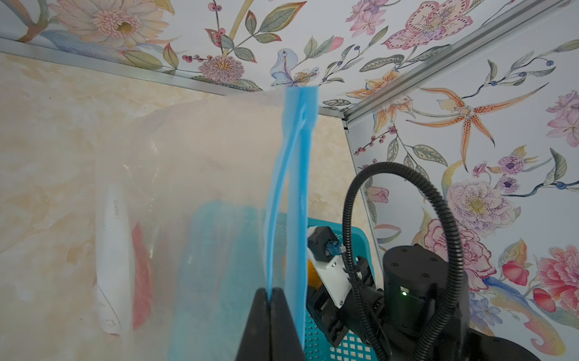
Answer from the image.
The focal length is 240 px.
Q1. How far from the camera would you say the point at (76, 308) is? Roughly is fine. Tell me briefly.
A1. The z-distance from the camera to the point at (76, 308) is 28cm.

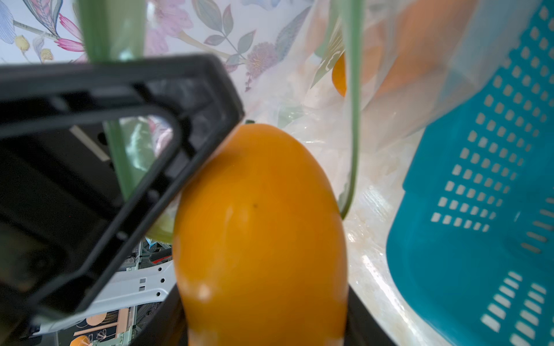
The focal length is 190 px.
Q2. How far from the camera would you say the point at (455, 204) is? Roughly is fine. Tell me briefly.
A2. The z-distance from the camera to the point at (455, 204) is 14cm.

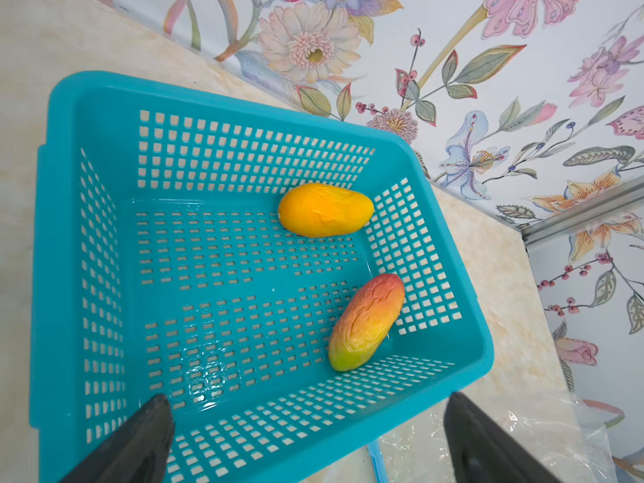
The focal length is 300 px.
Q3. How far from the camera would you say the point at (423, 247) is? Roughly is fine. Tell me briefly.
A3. The z-distance from the camera to the point at (423, 247) is 35cm.

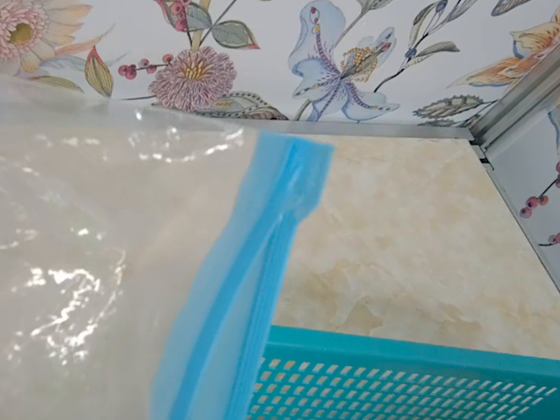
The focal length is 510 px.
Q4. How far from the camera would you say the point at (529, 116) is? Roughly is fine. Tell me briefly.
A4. The z-distance from the camera to the point at (529, 116) is 79cm.

